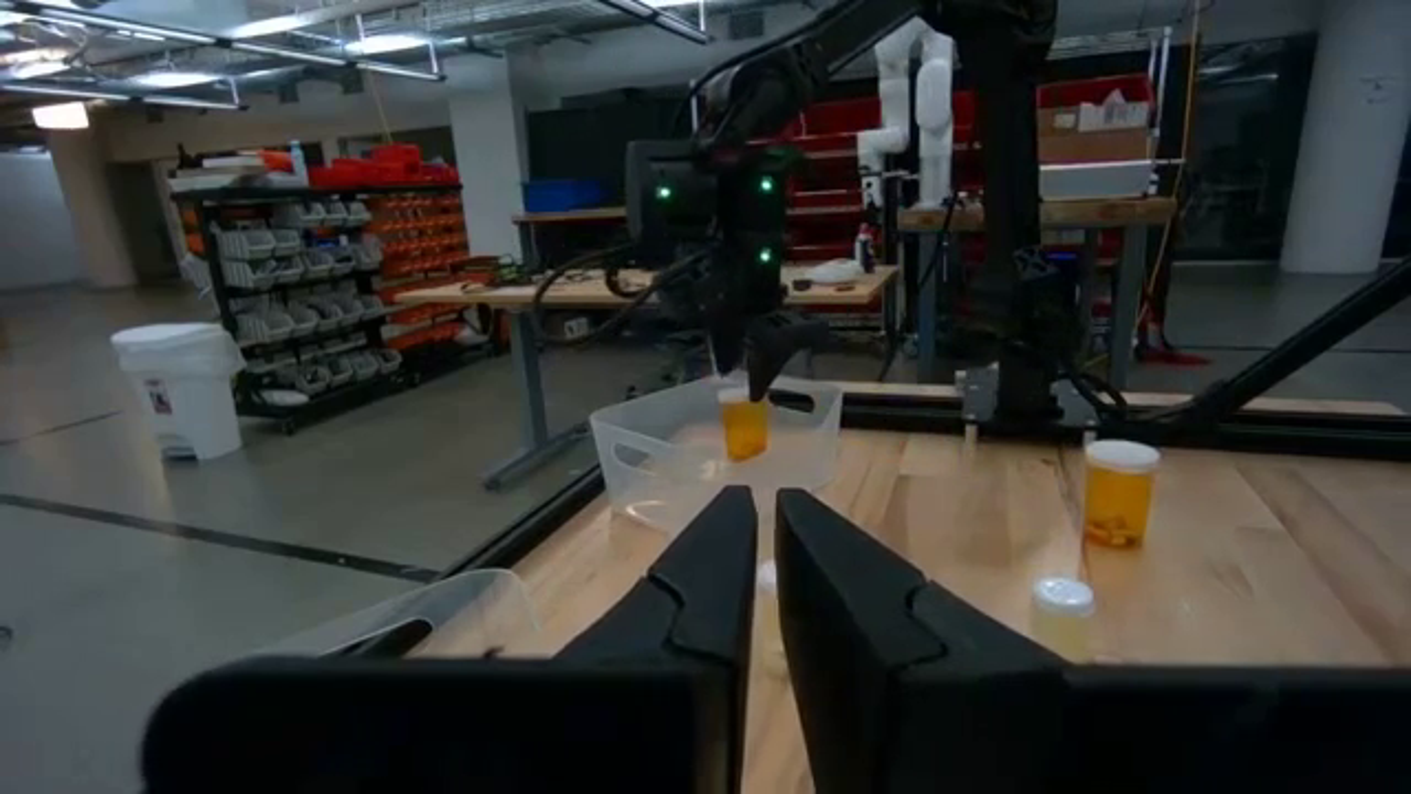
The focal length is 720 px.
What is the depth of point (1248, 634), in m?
0.41
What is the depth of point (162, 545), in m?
2.69
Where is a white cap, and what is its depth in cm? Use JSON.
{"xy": [1061, 594], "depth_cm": 34.2}
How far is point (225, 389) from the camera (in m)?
3.62
